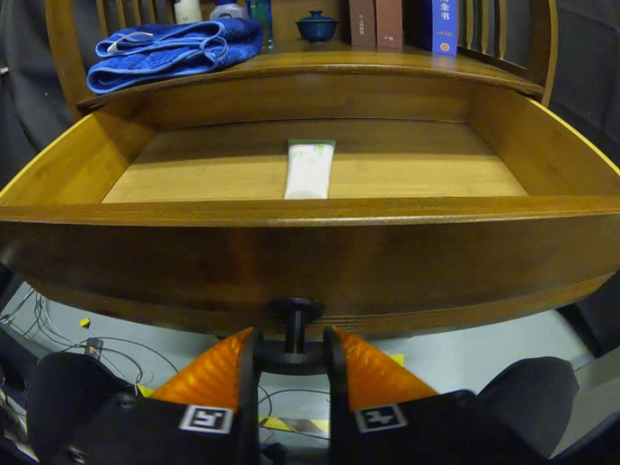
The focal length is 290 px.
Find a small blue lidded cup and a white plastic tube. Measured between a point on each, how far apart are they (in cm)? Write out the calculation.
Small blue lidded cup: at (316, 26), depth: about 37.5 cm
White plastic tube: at (309, 168), depth: about 28.5 cm
Difference across the image: about 29.0 cm
Depth difference = 37.5 - 28.5 = 9.0 cm
Total distance = sqrt(difference across the image^2 + depth difference^2) = sqrt(29.0^2 + 9.0^2) = 30.4 cm
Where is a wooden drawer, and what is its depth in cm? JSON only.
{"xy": [307, 255], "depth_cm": 11.0}
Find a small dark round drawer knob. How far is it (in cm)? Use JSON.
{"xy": [295, 316], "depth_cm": 12.5}
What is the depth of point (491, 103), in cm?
29.1
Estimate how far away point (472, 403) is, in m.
0.05
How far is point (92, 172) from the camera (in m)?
0.27
